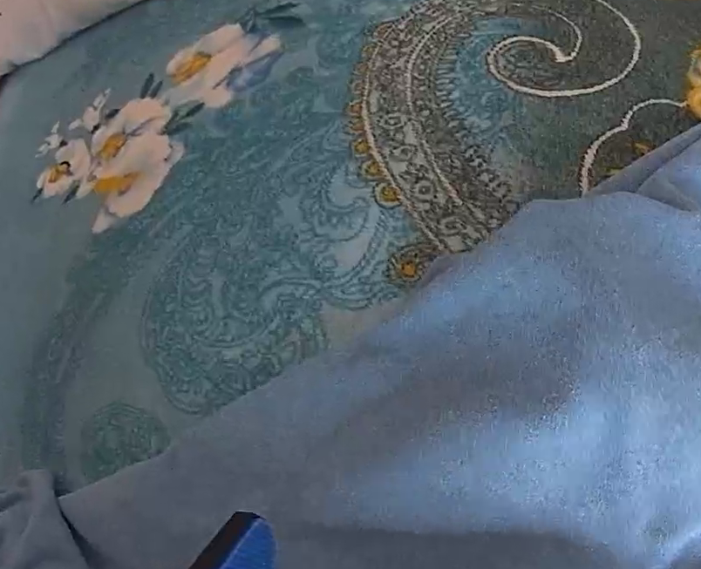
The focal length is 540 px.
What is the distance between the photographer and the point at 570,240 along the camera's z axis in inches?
6.60

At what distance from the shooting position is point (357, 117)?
0.267 metres

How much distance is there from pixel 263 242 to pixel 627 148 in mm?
175

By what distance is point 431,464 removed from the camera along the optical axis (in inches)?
6.62

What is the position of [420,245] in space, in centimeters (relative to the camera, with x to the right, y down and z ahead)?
(3.0, -1.7, 22.8)

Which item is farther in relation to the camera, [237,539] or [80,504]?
[80,504]

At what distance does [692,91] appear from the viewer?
208mm

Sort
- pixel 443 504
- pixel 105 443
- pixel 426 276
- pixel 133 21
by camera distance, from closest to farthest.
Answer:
pixel 443 504, pixel 426 276, pixel 105 443, pixel 133 21

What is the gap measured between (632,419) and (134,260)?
0.269 metres

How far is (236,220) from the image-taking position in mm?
274

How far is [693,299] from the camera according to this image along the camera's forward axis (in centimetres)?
15.5

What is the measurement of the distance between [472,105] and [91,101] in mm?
316

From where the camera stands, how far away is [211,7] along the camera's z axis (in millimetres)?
366

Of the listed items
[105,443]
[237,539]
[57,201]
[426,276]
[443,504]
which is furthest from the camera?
[57,201]

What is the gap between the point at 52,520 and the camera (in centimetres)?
24.5

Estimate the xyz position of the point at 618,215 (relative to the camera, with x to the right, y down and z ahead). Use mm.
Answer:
(92, -26, 170)

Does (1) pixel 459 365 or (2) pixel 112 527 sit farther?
(2) pixel 112 527

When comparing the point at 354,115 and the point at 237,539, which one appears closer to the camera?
the point at 237,539

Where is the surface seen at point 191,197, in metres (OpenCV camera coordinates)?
(-0.092, -0.050, 0.294)

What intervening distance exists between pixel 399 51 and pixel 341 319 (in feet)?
0.498

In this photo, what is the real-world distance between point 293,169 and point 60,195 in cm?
21.2

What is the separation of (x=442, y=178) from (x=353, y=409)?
0.363ft

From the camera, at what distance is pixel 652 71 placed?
21.9 cm
